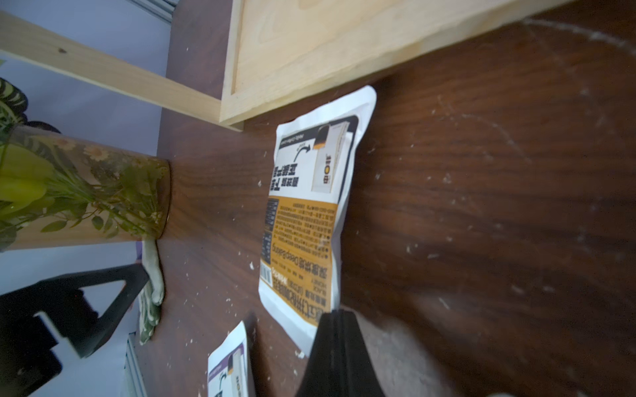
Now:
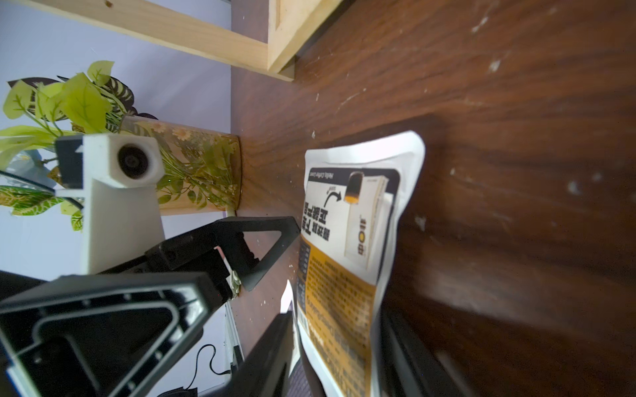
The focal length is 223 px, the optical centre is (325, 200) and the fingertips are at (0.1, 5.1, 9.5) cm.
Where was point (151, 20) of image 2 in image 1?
[107, 70]
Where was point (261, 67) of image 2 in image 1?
[212, 119]
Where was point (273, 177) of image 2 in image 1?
[212, 212]
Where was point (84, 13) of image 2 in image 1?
[28, 55]
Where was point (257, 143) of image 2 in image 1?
[195, 175]
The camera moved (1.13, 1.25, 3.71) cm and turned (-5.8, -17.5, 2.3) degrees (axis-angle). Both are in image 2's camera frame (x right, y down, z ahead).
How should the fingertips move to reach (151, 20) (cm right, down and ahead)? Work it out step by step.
Same point in image 1: (107, 70)
Lens distortion: small
Without the rotation = (107, 70) rotated by (5.8, 17.5, -2.3) degrees = (200, 76)
Shift in y = 76 − 20 = 56 px
Pixels from centre = 76 − 200 = -124 px
Depth = (focal length × move down − pixels from centre × move ahead) / shift = (223 × 1.25 − (-124) × 3.71) / 56 = (278.75 − (-460.04)) / 56 = 738.79 / 56 = 13.2 cm
Right of the camera ≈ -10.4 cm
Down from the camera ≈ -10.0 cm
Offset = (right, down, depth) − fingertips = (-10.4, -10.0, 13.2) − (0.1, 5.1, 9.5) = (-10.5, -15.1, 3.7) cm
Is that point where the fingertips would close? no
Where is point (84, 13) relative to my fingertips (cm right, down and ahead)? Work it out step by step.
Same point in image 1: (28, 55)
Lens distortion: small
Without the rotation = (28, 55) rotated by (5.8, 17.5, -2.3) degrees = (151, 76)
Shift in x = 151 − 84 = 67 px
Pixels from centre = 151 − 325 = -174 px
Depth = (focal length × move right − pixels from centre × move ahead) / shift = (223 × 1.13 − (-174) × 3.71) / 67 = (251.99 − (-645.54)) / 67 = 897.53 / 67 = 13.4 cm
Right of the camera ≈ -14.5 cm
Down from the camera ≈ -10.5 cm
Offset = (right, down, depth) − fingertips = (-14.5, -10.5, 13.4) − (0.1, 5.1, 9.5) = (-14.6, -15.6, 3.9) cm
Is that point where the fingertips would close? no
